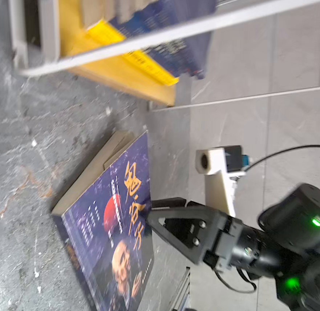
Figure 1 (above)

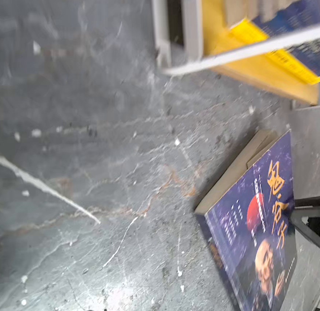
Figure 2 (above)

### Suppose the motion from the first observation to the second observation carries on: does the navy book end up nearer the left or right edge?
right

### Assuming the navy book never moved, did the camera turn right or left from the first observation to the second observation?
left

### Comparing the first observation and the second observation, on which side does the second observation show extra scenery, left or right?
left

